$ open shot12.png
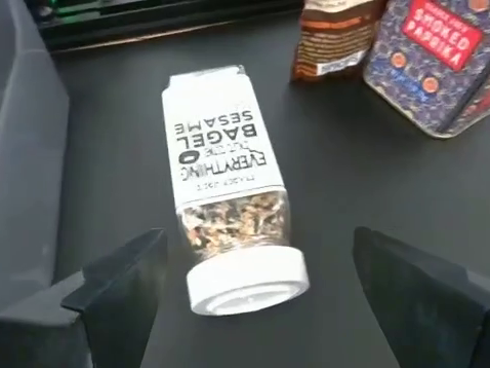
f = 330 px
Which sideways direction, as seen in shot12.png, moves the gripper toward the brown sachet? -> right
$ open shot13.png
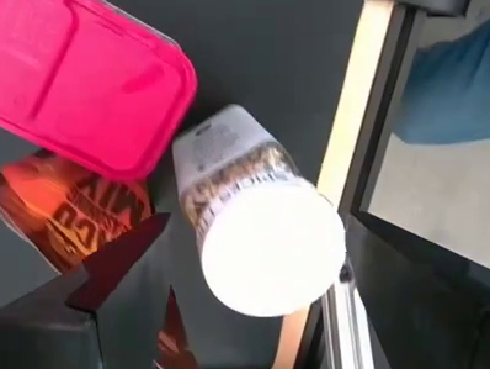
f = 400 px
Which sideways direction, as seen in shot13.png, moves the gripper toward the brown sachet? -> left
